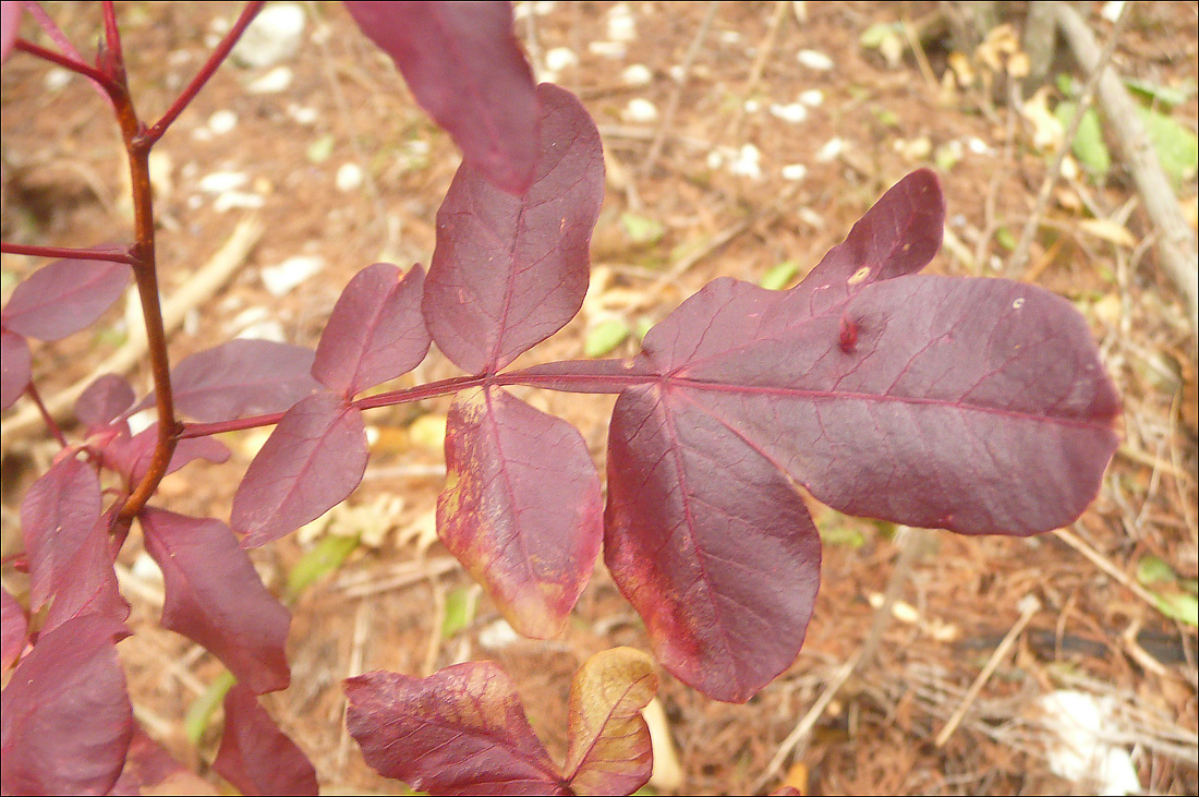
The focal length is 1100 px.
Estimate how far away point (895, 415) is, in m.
0.10
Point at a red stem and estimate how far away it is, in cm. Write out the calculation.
Position in the image: (459, 385)
Edge pixels: (179, 435), (657, 374)
Apparent size = sqrt((657 - 179)**2 + (435 - 374)**2) = 482 px
Real size ~ 5.1 cm
Distance from the camera = focal length * real size / apparent size = 1100 * 5.1 / 482 = 11.6 cm
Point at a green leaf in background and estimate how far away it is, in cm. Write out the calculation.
Position in the image: (1087, 137)
Edge pixels: (1066, 101), (1105, 177)
Apparent size = sqrt((1105 - 1066)**2 + (177 - 101)**2) = 85 px
Real size ~ 3.3 cm
Distance from the camera = focal length * real size / apparent size = 1100 * 3.3 / 85 = 42.7 cm
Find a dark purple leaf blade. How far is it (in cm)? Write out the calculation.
Position in the image: (927, 406)
Edge pixels: (650, 354), (1114, 420)
Apparent size = sqrt((1114 - 650)**2 + (420 - 354)**2) = 469 px
Real size ~ 4.3 cm
Distance from the camera = focal length * real size / apparent size = 1100 * 4.3 / 469 = 10.1 cm
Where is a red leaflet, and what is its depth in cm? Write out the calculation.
Position in the image: (707, 544)
Edge pixels: (643, 388), (763, 686)
Apparent size = sqrt((763 - 643)**2 + (686 - 388)**2) = 321 px
Real size ~ 3.1 cm
Distance from the camera = focal length * real size / apparent size = 1100 * 3.1 / 321 = 10.6 cm
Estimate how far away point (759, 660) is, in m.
0.10
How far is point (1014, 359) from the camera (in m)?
0.10
